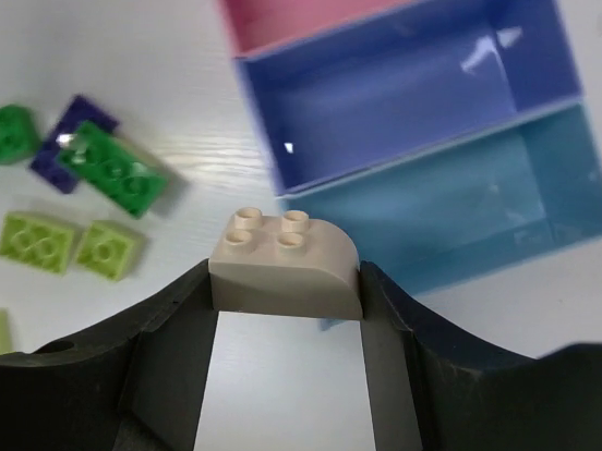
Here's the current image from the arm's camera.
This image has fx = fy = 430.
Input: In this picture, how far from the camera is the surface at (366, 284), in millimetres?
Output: 125 mm
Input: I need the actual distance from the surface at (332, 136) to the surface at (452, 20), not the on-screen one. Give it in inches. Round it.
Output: 4 in
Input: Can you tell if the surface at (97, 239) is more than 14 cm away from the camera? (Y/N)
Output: Y
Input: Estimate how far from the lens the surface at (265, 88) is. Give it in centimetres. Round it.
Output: 27 cm
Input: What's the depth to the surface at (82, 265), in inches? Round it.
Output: 11 in
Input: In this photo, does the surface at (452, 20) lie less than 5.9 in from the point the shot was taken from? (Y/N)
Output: N
